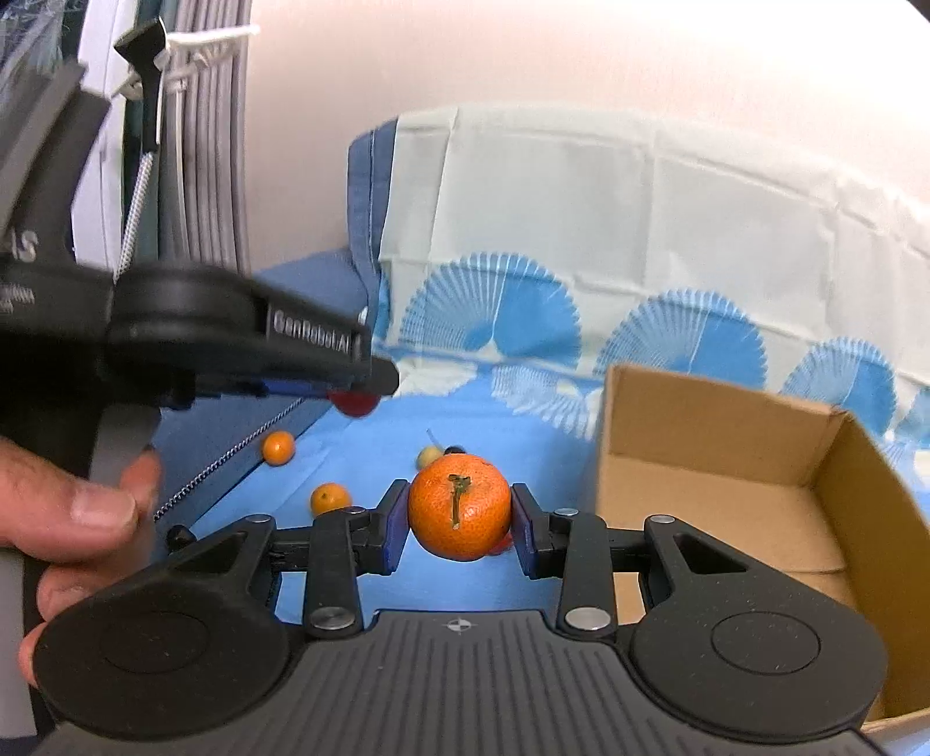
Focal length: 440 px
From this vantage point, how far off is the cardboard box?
Approx. 0.373 m
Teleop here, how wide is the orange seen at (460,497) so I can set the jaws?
Approx. 0.029 m
